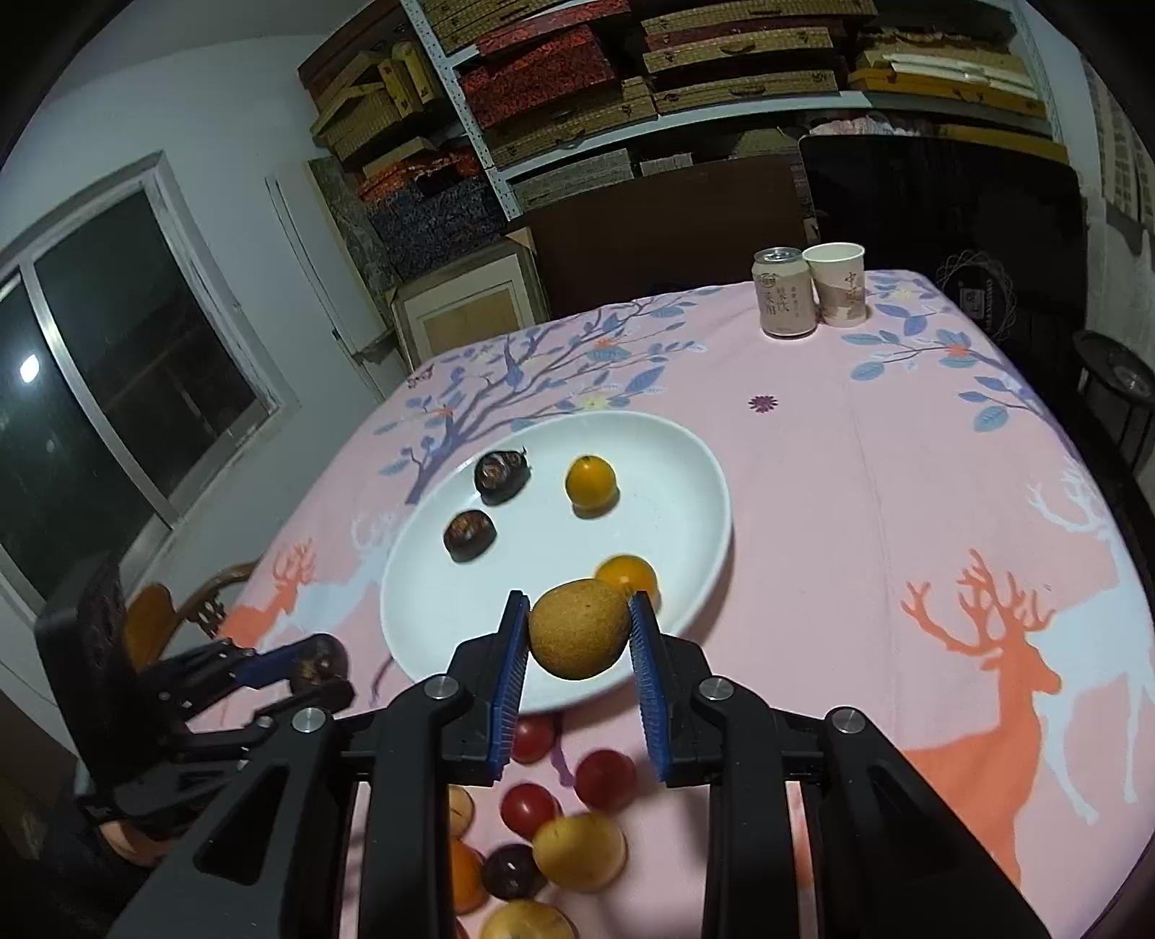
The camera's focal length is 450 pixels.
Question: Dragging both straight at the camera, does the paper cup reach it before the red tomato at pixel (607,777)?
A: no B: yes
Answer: A

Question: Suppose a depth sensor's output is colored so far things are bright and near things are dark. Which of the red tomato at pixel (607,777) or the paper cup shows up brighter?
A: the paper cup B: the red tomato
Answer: A

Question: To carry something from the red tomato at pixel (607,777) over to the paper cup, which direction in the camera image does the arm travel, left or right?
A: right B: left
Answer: A

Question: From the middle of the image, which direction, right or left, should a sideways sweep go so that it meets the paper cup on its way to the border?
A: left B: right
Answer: B

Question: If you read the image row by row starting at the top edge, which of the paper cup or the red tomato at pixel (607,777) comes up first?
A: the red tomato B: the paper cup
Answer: B

